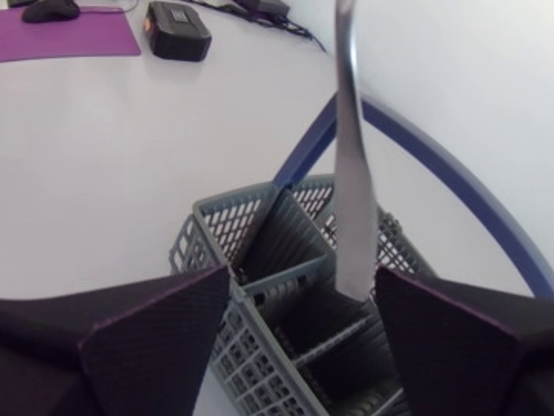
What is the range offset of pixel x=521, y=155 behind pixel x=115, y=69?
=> approximately 0.089 metres
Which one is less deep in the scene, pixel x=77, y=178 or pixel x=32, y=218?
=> pixel x=32, y=218
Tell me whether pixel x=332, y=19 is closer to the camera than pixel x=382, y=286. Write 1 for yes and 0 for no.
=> 0
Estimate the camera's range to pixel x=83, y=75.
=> approximately 0.435 metres
